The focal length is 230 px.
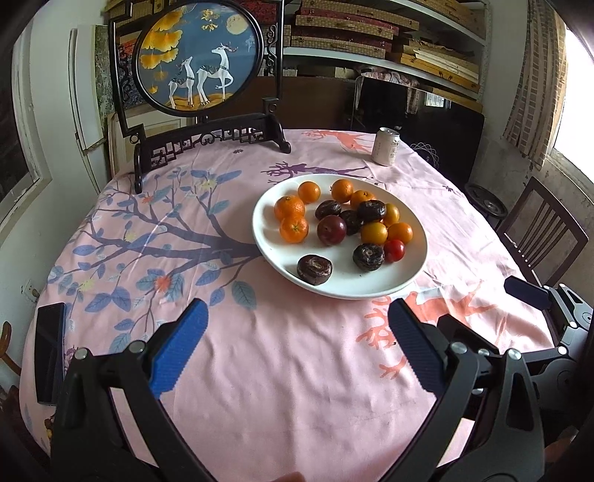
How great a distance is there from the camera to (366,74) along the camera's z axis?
1027 mm

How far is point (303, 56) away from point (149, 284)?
1.311 metres

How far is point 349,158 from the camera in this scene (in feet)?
1.793

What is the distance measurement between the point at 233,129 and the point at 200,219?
0.290 meters

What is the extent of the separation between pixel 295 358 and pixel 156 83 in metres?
0.551

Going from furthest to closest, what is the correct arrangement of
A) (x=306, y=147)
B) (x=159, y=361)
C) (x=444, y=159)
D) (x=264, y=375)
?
1. (x=444, y=159)
2. (x=306, y=147)
3. (x=264, y=375)
4. (x=159, y=361)

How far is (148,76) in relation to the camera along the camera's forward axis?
1.028ft

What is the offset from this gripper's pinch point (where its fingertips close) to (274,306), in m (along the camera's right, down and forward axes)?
(-0.025, 0.045, 0.118)

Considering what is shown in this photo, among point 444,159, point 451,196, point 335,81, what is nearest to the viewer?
point 451,196

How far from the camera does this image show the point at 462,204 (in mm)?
418

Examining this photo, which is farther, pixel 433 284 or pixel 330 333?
pixel 433 284

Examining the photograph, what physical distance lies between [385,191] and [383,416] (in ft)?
1.134

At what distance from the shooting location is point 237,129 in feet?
1.720

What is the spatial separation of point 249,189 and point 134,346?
365mm

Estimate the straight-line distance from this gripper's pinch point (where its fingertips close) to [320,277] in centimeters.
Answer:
12.4

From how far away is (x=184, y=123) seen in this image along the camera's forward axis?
1.040 metres

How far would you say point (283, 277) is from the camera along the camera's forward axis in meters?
0.276

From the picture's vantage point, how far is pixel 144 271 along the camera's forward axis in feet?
0.867

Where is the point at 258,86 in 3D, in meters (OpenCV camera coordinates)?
(-0.198, -0.778, 0.997)

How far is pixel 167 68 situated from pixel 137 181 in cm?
25.7

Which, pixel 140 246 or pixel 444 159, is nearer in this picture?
pixel 140 246

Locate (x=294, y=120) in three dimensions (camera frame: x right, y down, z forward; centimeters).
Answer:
(-1.2, -61.8, 112.3)

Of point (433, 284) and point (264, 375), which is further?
point (433, 284)

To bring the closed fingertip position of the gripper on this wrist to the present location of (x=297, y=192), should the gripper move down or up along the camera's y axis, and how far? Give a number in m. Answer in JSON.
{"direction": "up", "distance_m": 0.107}

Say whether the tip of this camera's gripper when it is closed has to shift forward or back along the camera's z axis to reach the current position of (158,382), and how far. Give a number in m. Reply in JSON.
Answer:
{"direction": "back", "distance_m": 0.074}

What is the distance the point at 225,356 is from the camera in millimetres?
200

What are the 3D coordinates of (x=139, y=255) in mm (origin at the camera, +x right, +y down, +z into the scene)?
(-238, 30, 284)
